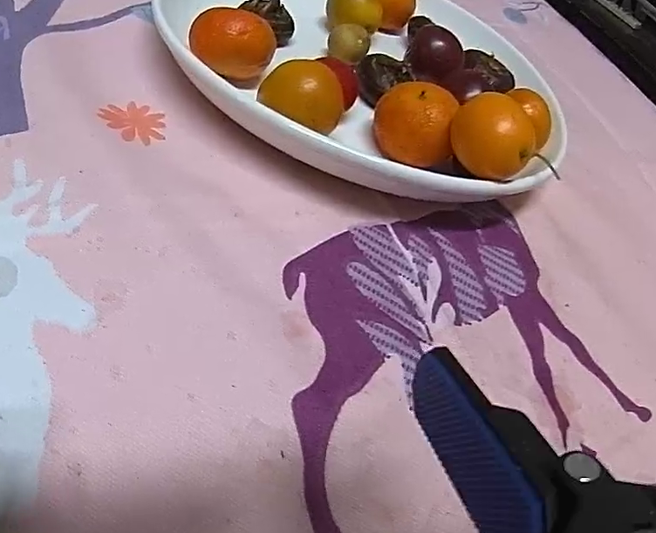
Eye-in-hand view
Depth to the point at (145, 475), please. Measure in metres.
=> ~0.143 m
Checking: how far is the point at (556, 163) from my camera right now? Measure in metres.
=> ~0.262 m
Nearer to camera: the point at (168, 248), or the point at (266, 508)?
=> The point at (266, 508)
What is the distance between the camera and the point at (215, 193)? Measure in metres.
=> ~0.216 m
